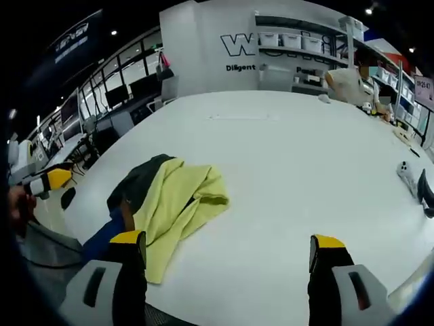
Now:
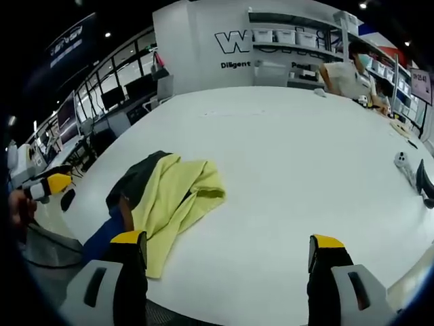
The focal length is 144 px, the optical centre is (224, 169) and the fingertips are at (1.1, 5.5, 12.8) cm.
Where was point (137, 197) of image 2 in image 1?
[140, 201]
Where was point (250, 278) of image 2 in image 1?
[251, 284]
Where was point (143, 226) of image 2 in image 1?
[145, 231]
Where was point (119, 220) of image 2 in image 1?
[120, 222]
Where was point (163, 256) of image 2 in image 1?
[165, 261]
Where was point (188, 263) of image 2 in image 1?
[189, 268]
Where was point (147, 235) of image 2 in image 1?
[147, 236]
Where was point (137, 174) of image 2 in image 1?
[139, 177]
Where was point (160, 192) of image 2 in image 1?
[163, 197]
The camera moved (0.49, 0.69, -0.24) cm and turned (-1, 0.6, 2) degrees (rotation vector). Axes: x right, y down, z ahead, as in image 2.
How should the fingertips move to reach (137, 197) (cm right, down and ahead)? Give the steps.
In image 1: (140, 201)
Lens distortion: too large to triangulate
Estimated depth ≈ 22.1 cm
Right of the camera ≈ -15.6 cm
Down from the camera ≈ 5.0 cm
Offset = (right, down, depth) − fingertips = (-15.6, 5.0, 22.1) − (1.1, 5.5, 12.8) = (-16.7, -0.5, 9.3) cm
If I closed now, would that point be between the fingertips? no
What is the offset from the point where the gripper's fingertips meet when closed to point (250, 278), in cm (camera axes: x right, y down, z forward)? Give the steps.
In image 1: (251, 284)
Lens distortion: too large to triangulate
Estimated depth ≈ 13.9 cm
Right of the camera ≈ 3.2 cm
Down from the camera ≈ 13.4 cm
Offset = (right, down, depth) − fingertips = (3.2, 13.4, 13.9) − (1.1, 5.5, 12.8) = (2.1, 7.9, 1.1) cm
If I closed now, would that point be between the fingertips? no
